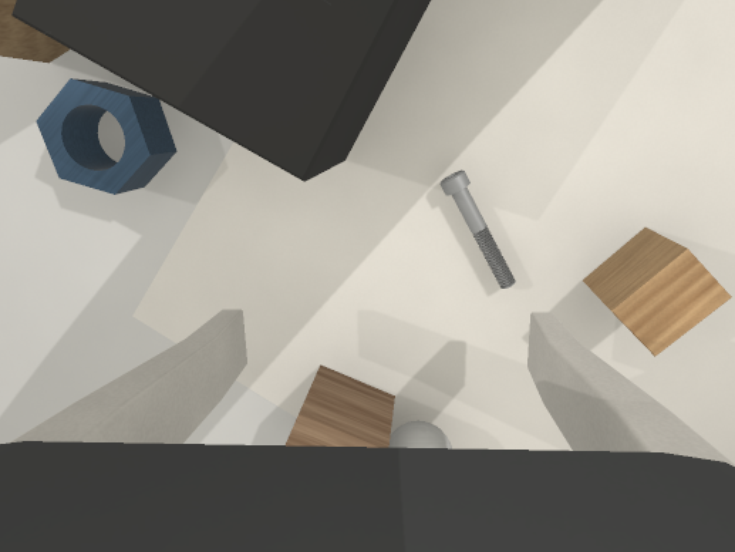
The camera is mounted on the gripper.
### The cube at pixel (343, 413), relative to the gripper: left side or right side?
left

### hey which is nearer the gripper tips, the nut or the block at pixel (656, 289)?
the block

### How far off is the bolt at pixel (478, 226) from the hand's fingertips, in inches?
about 1.9 inches

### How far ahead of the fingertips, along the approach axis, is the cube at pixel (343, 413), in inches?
about 0.4 inches

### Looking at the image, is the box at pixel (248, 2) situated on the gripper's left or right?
left

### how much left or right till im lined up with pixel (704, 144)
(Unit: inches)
right 4.1 inches

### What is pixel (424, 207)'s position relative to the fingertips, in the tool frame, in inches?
right 0.5 inches, up 1.4 inches, forward 1.2 inches

